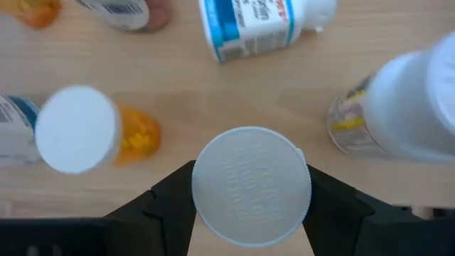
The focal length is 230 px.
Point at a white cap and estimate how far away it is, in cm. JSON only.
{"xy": [78, 123], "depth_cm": 12.1}
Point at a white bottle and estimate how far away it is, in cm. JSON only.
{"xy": [19, 153], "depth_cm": 16.7}
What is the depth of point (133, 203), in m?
0.065
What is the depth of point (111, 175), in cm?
18.5
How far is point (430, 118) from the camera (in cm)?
7.6
